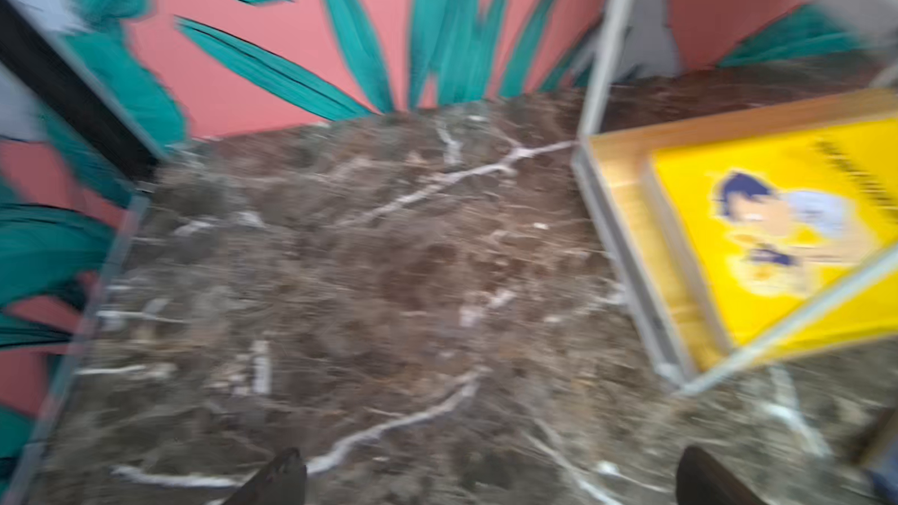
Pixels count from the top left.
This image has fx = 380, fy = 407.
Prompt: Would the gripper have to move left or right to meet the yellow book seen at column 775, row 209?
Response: Right.

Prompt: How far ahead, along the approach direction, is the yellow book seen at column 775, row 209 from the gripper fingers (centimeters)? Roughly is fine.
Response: 18 centimeters.

